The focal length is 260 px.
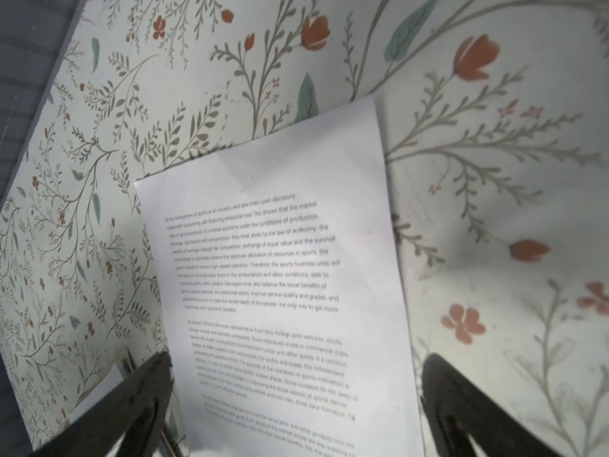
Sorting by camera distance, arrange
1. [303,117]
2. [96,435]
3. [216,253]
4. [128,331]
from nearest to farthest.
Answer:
[96,435]
[303,117]
[216,253]
[128,331]

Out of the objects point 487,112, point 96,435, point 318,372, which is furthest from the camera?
point 318,372

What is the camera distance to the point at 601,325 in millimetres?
99

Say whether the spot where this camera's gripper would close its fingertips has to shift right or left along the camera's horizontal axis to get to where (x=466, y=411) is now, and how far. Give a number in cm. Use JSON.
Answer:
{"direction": "right", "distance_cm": 5.0}

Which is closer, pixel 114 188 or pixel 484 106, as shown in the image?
pixel 484 106

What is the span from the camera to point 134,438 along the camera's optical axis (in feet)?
0.255

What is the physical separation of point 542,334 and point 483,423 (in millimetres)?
63

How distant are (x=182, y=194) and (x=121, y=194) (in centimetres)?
8.9

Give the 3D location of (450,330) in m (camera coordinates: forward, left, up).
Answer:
(0.124, -0.069, -0.045)

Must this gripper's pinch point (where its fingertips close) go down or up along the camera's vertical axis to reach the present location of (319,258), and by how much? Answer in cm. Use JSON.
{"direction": "up", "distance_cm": 3.2}

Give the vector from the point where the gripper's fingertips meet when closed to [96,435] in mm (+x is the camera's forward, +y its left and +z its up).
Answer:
(-36, 44, 4)

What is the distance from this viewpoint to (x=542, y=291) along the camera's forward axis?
10.5 centimetres

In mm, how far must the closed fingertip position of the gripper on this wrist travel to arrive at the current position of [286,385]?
98

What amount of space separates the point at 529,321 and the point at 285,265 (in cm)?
11.8

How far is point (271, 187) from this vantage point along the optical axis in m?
0.156

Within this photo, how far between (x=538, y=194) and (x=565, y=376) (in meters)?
0.069

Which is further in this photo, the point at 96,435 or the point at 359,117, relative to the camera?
the point at 359,117

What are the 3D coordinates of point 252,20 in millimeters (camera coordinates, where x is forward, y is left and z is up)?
(144, 30, 111)

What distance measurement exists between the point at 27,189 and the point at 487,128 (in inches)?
20.17

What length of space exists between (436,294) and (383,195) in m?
0.051

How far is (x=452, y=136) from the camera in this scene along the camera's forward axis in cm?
11.0

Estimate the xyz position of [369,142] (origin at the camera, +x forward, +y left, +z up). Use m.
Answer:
(0.120, -0.030, 0.038)

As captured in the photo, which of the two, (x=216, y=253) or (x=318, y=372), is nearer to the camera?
(x=318, y=372)

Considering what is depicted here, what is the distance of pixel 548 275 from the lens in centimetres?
10.4

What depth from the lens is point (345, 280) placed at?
14.4 cm

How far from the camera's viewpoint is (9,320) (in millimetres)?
487

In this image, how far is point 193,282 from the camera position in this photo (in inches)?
8.14
